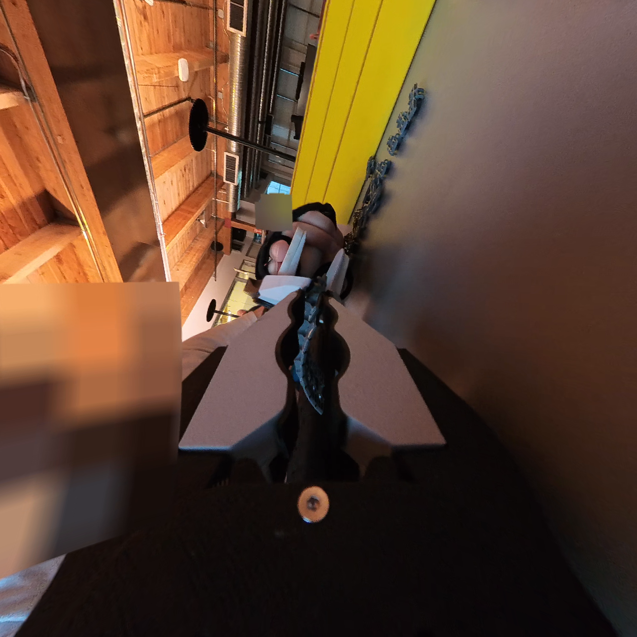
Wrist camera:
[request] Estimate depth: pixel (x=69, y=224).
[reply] around 3.07 m
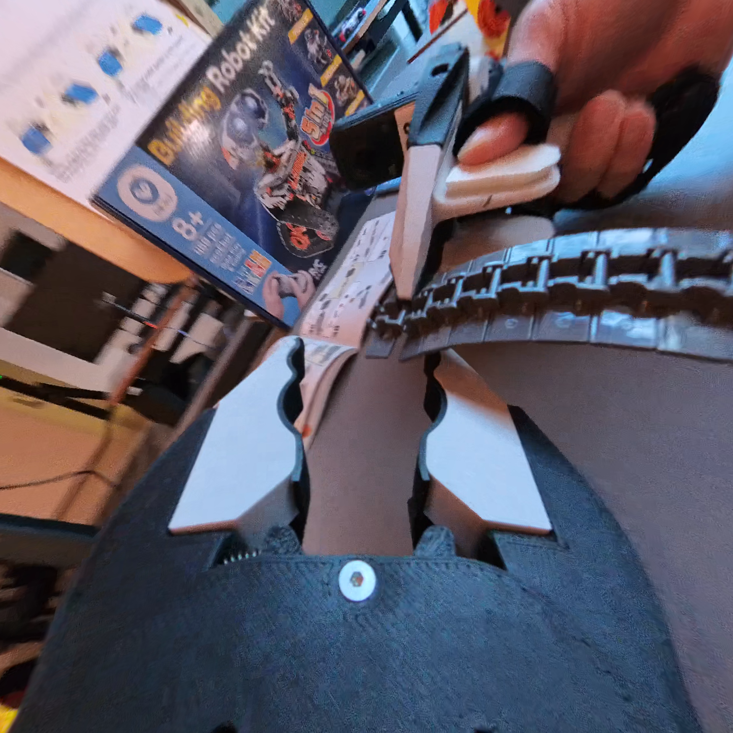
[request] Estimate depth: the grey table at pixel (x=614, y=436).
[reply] around 0.12 m
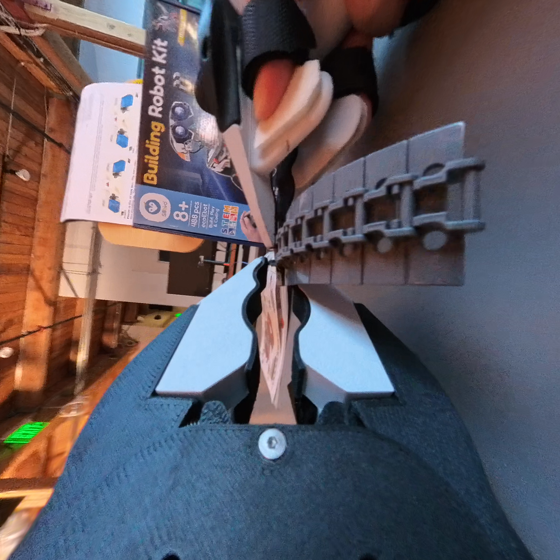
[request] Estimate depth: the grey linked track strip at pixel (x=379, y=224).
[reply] around 0.06 m
